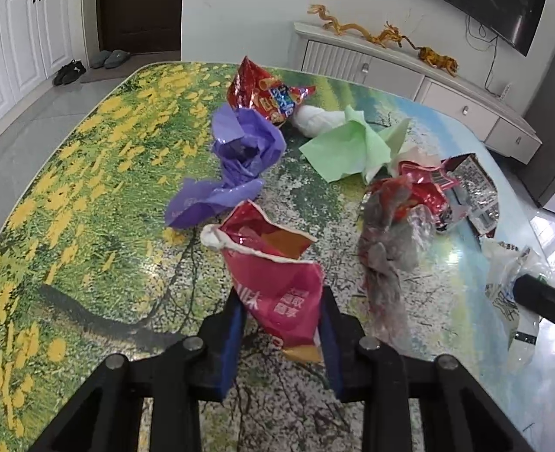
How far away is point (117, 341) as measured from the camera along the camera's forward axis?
11.3 cm

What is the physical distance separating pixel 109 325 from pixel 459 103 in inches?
60.91

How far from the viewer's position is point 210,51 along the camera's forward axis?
1.167 metres

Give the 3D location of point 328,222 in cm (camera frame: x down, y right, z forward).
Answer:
(-0.2, 3.5, 18.3)

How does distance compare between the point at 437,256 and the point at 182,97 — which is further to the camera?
the point at 182,97

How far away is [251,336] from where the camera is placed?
0.129 metres

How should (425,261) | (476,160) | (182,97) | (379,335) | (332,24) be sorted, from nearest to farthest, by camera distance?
(379,335) → (425,261) → (476,160) → (182,97) → (332,24)

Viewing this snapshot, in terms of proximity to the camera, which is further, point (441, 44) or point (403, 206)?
point (441, 44)

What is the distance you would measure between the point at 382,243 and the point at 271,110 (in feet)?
0.477

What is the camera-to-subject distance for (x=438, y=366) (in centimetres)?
6.1

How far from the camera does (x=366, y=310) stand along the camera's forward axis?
0.479 ft

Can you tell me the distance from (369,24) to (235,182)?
1.379 metres

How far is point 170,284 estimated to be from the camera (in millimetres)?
139

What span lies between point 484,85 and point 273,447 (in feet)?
6.519

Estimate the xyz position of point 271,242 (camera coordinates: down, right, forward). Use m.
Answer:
(0.007, -0.003, 0.115)

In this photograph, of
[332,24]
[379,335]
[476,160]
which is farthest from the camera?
[332,24]

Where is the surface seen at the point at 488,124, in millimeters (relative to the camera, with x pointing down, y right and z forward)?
(-587, 1223, 1096)

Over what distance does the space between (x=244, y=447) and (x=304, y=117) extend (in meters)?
0.245

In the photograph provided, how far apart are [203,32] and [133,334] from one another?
1.460 m

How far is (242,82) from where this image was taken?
0.197m

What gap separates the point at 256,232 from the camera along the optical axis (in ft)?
0.376

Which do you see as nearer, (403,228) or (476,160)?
(403,228)

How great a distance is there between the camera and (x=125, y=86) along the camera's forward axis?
0.930 feet
